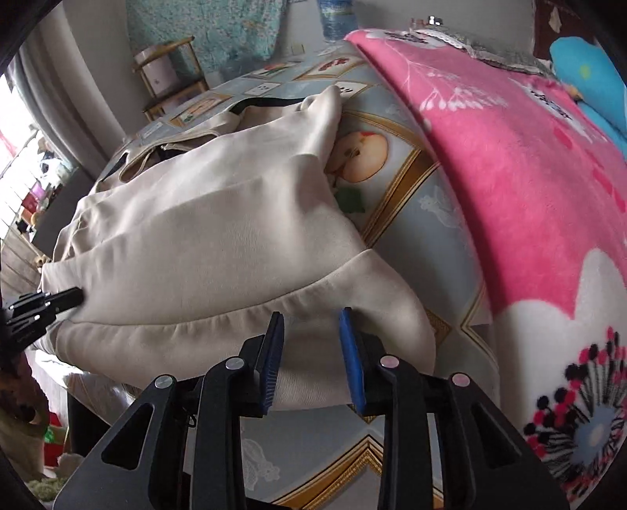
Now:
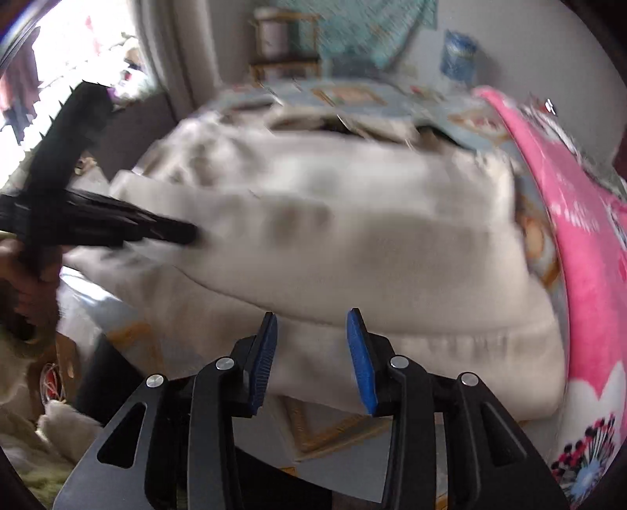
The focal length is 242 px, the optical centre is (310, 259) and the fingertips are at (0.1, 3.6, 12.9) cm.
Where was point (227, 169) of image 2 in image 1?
[97, 231]
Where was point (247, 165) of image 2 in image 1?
[107, 221]
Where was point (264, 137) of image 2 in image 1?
[118, 190]
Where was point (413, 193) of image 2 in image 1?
[207, 178]
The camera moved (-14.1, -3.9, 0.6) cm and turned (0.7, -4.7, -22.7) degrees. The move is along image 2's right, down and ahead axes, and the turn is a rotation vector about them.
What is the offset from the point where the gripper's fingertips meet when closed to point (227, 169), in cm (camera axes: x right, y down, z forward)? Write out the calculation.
Same point in image 1: (97, 231)
Lens distortion: too large to triangulate
Estimated depth ≈ 24.6 cm
Right of the camera ≈ -9.3 cm
Down from the camera ≈ -10.1 cm
From the fingertips = (right, down, depth) - fingertips = (-9.3, -10.1, 24.6) - (0.1, 3.6, 12.9) = (-9.4, -13.7, 11.7) cm
Is that point where the fingertips would close? no
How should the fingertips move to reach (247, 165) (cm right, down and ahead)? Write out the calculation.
Same point in image 1: (107, 221)
Lens distortion: too large to triangulate
Estimated depth ≈ 24.8 cm
Right of the camera ≈ -7.0 cm
Down from the camera ≈ -10.4 cm
From the fingertips = (right, down, depth) - fingertips = (-7.0, -10.4, 24.8) - (0.1, 3.6, 12.9) = (-7.1, -14.0, 11.9) cm
Is that point where the fingertips would close? no
